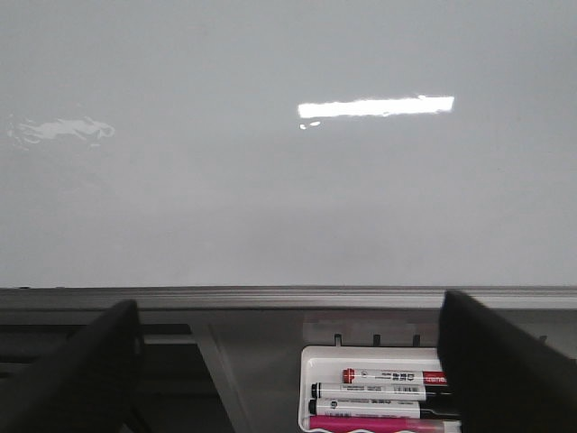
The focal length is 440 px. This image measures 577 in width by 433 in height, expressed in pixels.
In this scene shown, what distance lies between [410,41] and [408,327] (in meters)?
0.269

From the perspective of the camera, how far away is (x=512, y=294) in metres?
0.340

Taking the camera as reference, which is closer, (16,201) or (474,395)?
(474,395)

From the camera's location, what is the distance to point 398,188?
333 millimetres

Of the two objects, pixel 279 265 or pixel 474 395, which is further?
pixel 279 265

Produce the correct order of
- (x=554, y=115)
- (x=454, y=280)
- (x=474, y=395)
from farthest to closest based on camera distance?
(x=454, y=280)
(x=554, y=115)
(x=474, y=395)

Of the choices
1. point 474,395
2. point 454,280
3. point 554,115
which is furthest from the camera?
point 454,280

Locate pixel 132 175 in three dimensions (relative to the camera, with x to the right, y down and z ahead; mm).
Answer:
(-128, -25, 353)

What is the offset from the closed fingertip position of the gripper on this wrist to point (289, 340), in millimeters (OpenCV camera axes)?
(-3, 108, 347)

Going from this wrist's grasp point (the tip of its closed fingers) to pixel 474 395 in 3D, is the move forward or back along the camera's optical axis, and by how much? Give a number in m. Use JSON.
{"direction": "back", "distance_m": 0.020}

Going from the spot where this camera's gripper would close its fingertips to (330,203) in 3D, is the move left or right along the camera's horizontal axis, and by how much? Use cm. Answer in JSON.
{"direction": "right", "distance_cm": 2.9}

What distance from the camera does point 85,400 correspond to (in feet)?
0.279

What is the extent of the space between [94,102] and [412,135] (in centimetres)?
24.3

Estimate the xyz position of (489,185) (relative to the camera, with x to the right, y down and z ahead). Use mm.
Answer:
(144, -16, 326)

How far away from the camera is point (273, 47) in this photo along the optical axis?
319 mm

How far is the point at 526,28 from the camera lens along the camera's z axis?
0.299 m

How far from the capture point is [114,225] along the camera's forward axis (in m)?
0.365

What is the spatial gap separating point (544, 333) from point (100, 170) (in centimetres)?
40.5

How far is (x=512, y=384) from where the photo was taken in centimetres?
8.3

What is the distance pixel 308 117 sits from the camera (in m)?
0.327

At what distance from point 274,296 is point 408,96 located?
185 millimetres

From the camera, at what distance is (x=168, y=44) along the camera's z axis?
32.7 cm

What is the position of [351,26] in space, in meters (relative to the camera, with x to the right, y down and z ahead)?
(0.041, -0.126, 0.310)

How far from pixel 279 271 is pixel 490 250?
0.535ft

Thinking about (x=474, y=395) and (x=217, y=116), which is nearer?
(x=474, y=395)

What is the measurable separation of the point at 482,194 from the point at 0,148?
1.251 feet

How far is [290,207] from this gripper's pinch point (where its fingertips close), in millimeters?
230
